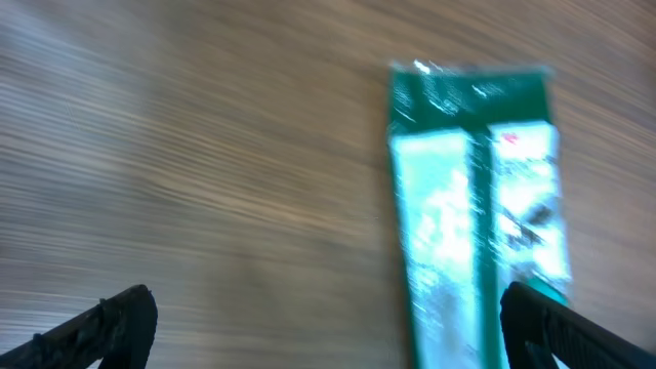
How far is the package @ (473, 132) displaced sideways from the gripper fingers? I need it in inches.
Laterally, the package @ (473, 132) lies away from the gripper tips by 3.7 inches right.
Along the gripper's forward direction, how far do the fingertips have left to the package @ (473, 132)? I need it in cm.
The forward offset of the package @ (473, 132) from the gripper's fingertips along the approach axis is 14.0 centimetres.
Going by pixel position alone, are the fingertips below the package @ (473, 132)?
Yes.
